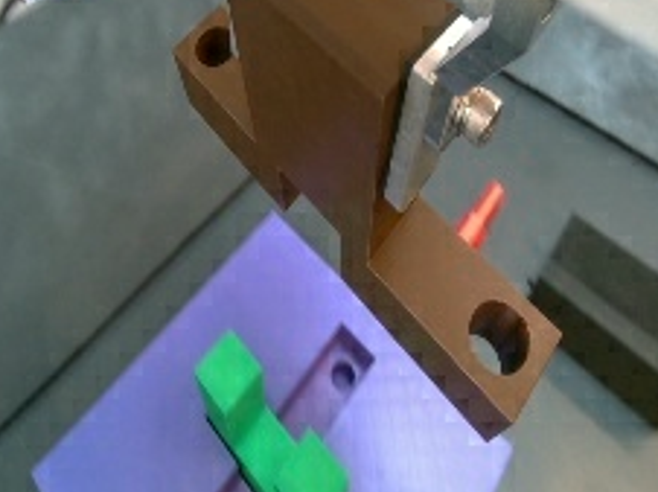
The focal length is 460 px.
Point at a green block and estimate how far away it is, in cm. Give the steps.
Pixel: (228, 379)
Edge pixels: (203, 362), (257, 415)
Apparent size = sqrt((257 - 203)^2 + (415 - 362)^2) = 76 px
Physical size: about 4.7 cm
Distance = focal length * physical size / apparent size = 460 * 4.7 / 76 = 28.4 cm
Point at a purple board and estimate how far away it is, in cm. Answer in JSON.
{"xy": [144, 478], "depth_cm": 29.9}
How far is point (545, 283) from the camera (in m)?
0.38
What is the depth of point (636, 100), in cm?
51.1
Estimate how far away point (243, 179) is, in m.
0.49
